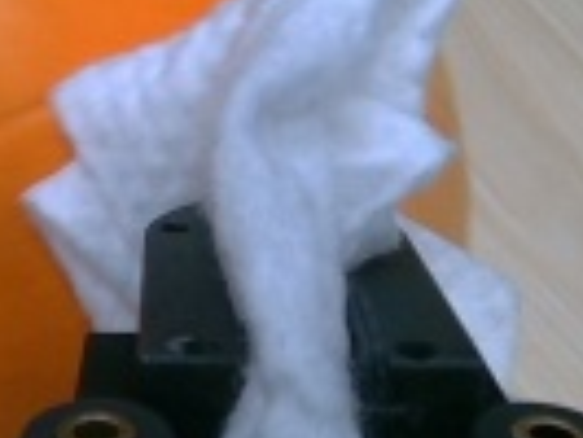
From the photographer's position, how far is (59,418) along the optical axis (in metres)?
0.070

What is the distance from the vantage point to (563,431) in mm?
72

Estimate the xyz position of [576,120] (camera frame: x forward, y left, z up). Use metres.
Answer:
(0.269, -0.076, 0.027)

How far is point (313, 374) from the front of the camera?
0.260 feet

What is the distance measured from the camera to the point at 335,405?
0.079 m

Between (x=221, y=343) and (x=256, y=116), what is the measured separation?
2.4cm

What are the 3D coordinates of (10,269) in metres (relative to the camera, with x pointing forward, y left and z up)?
(0.103, 0.031, -0.006)

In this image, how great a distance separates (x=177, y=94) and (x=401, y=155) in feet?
0.079

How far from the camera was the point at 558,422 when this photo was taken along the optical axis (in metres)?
0.073

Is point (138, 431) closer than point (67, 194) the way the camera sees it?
Yes

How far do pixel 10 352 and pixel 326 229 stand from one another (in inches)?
1.63

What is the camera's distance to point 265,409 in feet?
0.254

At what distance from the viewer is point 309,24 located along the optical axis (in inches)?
3.84

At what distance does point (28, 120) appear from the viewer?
4.05 inches

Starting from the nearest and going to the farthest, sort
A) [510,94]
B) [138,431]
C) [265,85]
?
[138,431] < [265,85] < [510,94]

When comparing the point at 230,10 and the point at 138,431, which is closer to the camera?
the point at 138,431

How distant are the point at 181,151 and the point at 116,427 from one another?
3.8 cm
